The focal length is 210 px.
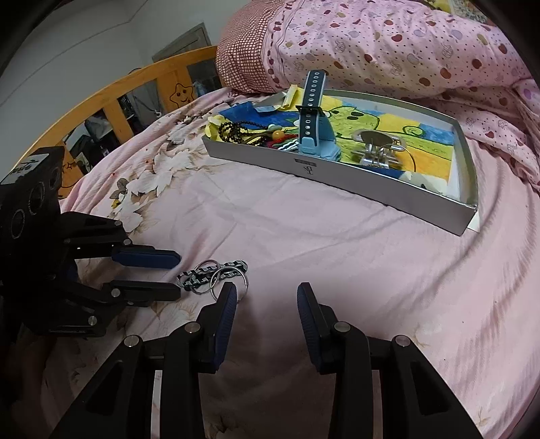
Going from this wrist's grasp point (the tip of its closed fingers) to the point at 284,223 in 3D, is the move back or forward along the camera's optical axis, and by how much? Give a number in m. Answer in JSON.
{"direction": "forward", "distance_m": 0.043}

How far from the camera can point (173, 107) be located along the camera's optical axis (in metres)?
0.518

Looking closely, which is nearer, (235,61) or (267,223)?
(267,223)

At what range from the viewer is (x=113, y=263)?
7.36 inches

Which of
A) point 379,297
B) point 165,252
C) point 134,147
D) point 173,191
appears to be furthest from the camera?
point 134,147

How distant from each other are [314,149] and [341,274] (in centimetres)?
12.3

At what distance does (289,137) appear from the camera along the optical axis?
25.9 cm

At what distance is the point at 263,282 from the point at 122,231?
135 mm

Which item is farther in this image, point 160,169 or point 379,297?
point 160,169

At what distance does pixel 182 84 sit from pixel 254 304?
694mm

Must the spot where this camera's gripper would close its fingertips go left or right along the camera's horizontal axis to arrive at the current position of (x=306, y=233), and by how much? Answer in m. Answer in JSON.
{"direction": "right", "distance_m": 0.030}

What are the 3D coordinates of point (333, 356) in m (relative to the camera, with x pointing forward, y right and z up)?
(0.064, 0.025, -0.045)

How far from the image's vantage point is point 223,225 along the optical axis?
18.7 cm

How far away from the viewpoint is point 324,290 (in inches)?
4.97

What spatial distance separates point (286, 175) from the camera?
217mm

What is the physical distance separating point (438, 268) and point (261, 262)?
0.135m

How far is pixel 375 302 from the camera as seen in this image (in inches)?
4.38

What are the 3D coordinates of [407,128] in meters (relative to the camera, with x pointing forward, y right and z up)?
(0.234, 0.217, 0.164)

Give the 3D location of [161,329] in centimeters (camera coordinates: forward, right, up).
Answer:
(13.2, -7.9, -7.2)

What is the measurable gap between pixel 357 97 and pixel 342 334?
1.280 ft

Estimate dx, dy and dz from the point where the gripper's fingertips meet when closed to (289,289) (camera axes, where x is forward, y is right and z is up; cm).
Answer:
(0.4, 1.4, 0.1)

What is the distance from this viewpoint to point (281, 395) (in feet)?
0.295

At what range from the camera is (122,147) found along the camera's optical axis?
40.1 cm

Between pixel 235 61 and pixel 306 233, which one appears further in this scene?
pixel 235 61

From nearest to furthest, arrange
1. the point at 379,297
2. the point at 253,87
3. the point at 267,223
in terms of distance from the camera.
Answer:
the point at 379,297 < the point at 267,223 < the point at 253,87

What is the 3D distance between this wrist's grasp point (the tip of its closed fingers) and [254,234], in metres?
0.058

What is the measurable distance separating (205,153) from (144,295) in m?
0.249
